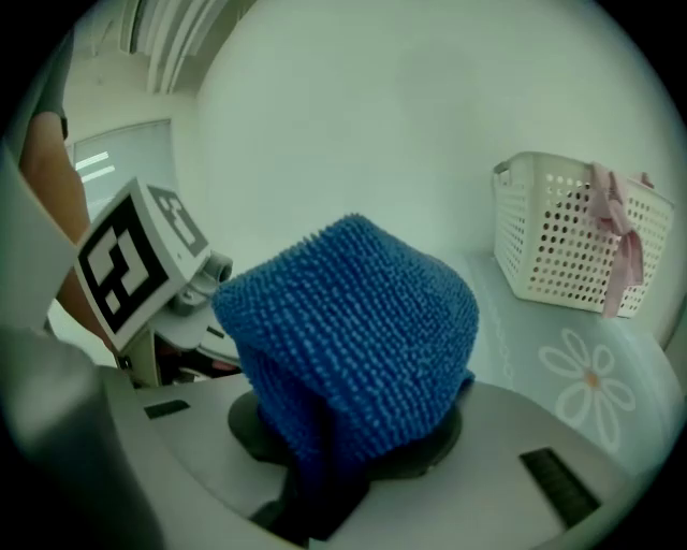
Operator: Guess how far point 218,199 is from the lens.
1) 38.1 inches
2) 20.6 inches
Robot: 2
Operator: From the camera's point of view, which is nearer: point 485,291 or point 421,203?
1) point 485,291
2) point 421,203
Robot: 1
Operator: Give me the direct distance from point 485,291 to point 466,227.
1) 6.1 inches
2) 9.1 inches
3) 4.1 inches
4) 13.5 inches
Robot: 2
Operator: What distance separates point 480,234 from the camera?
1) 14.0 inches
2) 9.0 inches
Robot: 1
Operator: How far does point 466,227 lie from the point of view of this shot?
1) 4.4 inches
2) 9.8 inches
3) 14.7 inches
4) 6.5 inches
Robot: 3
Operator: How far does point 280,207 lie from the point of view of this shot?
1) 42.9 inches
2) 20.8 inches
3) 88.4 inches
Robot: 2
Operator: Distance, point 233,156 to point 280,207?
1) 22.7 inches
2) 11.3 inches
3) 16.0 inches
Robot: 2
